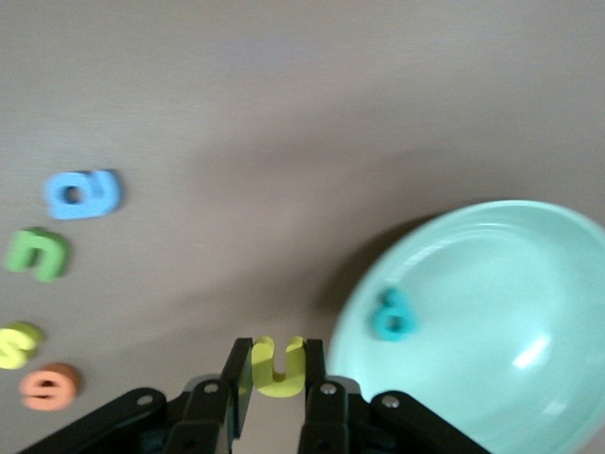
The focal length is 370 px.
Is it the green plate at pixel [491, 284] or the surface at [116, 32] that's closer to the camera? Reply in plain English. Comparing the green plate at pixel [491, 284] with the surface at [116, 32], the nearer to the camera is the surface at [116, 32].
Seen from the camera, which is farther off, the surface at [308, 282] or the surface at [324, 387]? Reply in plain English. Measured from the camera, the farther of the surface at [308, 282] and the surface at [324, 387] is the surface at [308, 282].
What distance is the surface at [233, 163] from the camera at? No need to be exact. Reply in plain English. Measured from the camera, the surface at [233, 163] is 8 inches away.
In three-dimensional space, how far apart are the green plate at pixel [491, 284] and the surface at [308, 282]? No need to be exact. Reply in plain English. The estimated distance from the surface at [308, 282] to the green plate at pixel [491, 284] is 5 inches.
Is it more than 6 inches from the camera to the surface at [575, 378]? Yes.
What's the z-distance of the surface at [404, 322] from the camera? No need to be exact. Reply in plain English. The z-distance from the camera to the surface at [404, 322] is 9 inches.
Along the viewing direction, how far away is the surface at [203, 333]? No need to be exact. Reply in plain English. The surface at [203, 333] lies at roughly 9 inches from the camera.
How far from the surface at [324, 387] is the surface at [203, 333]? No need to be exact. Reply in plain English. The surface at [324, 387] lies at a distance from the surface at [203, 333] of about 5 inches.
